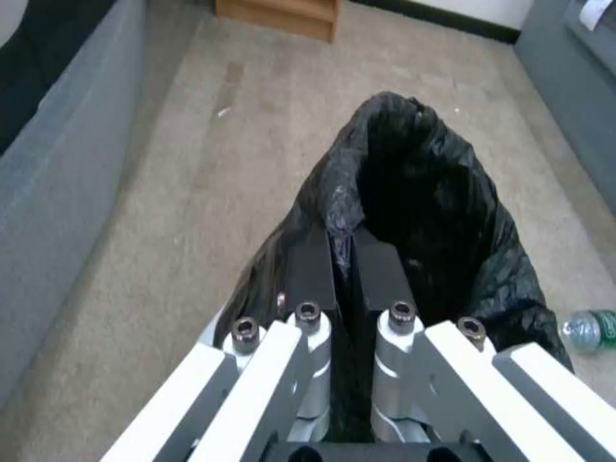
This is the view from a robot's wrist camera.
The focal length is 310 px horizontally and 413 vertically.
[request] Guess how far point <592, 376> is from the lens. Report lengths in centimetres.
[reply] About 59.3 cm.
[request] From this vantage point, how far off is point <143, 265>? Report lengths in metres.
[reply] Its depth is about 0.545 m.
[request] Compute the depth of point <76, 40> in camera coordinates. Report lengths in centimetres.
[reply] Maybe 48.5 cm.
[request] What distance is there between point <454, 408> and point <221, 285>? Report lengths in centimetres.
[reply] Approximately 52.0 cm.
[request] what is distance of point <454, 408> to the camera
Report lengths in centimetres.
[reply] Depth: 6.9 cm.
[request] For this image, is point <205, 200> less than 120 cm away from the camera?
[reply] Yes
